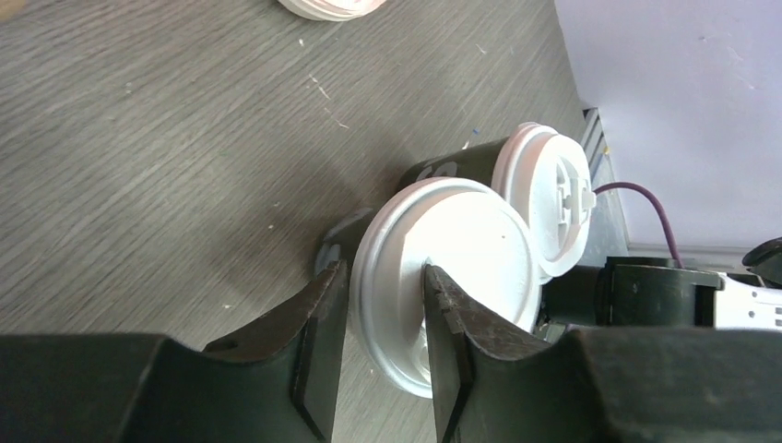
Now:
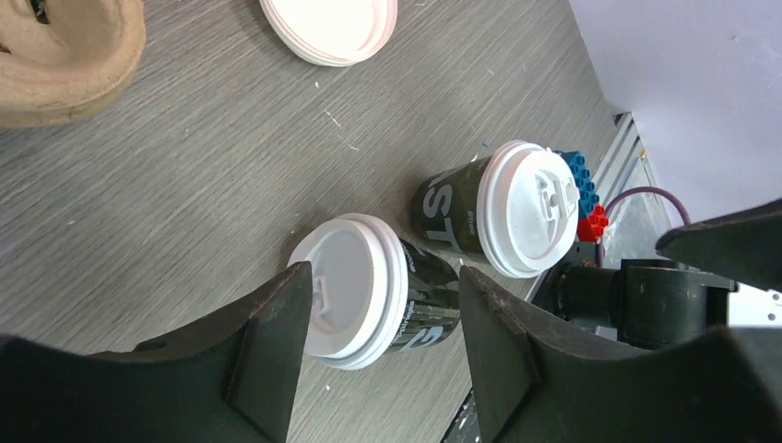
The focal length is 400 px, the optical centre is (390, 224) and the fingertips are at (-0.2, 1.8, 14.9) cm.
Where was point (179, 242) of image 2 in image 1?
[117, 241]
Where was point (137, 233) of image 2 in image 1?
[52, 229]
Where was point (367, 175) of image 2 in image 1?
[357, 159]
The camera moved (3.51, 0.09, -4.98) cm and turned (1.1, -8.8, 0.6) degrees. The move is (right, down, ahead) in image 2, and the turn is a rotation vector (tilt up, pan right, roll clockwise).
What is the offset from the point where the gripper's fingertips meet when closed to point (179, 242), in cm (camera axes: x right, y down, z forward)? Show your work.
Match in image 1: (117, 241)
Lens distortion: small
With the camera's turn undone = (117, 241) rotated by (-1.1, 8.8, -0.6) degrees = (199, 249)
Shift in x = 199 - 179 = 20 px
Pixels from centre = 199 - 390 = -191 px
Depth = (focal length × move right - pixels from centre × move ahead) / shift = (400 × 3.51 - (-191) × (-4.98)) / 20 = (1404 - 951.18) / 20 = 452.82 / 20 = 22.6 cm
Right of the camera = (x - centre x) × depth / focal length = (179 - 390) × 22.6 / 400 = -11.9 cm
Down from the camera = (y - centre y) × depth / focal length = (242 - 224) × 22.6 / 400 = 1.0 cm
From the fingertips = (right, down, depth) - fingertips = (-11.9, 1.0, 22.6) - (-0.2, 1.8, 14.9) = (-11.7, -0.8, 7.7) cm
If I closed now, would that point be between the fingertips? no
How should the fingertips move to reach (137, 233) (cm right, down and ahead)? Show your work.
Match in image 1: (52, 229)
Lens distortion: small, but the parallax is too slight for a reliable depth
Depth ≈ 21.1 cm
Right of the camera ≈ -13.5 cm
Down from the camera ≈ 0.5 cm
From the fingertips = (right, down, depth) - fingertips = (-13.5, 0.5, 21.1) - (-0.2, 1.8, 14.9) = (-13.3, -1.3, 6.2) cm
If I closed now, would that point be between the fingertips? no
